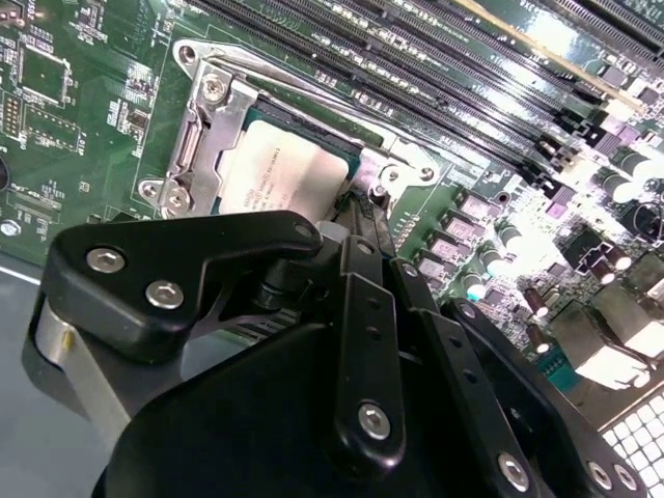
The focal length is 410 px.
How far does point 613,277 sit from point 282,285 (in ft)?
0.449

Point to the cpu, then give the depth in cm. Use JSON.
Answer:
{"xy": [281, 171], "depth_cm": 15.1}

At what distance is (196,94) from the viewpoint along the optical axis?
0.142m

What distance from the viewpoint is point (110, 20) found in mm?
135

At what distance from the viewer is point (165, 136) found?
0.155 m

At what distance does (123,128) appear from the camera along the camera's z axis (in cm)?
15.4

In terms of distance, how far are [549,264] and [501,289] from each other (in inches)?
0.89

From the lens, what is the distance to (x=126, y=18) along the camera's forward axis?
135 millimetres

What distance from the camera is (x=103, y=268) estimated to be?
7.2 centimetres

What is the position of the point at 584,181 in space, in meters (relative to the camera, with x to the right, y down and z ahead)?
(0.086, -0.022, 0.138)

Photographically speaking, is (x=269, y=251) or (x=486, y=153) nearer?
(x=269, y=251)

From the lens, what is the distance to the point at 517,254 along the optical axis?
174 millimetres

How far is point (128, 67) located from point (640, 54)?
0.558 feet

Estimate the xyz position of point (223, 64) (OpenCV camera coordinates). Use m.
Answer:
(-0.036, -0.061, 0.138)

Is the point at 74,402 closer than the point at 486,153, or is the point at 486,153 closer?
the point at 74,402

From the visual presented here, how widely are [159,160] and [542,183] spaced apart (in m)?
0.142

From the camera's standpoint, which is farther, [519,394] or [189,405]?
[519,394]

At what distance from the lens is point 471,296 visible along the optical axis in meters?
0.176
